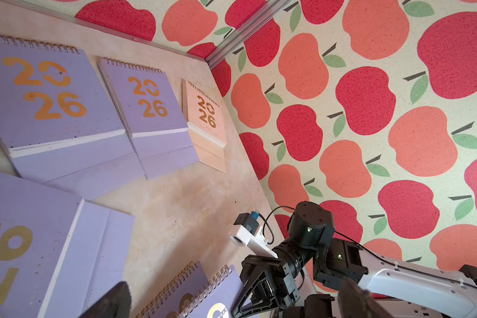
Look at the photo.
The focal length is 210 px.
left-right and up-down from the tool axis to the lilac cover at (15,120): 247 mm left / 33 mm up
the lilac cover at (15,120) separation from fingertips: 303 mm
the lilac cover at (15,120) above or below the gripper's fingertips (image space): above
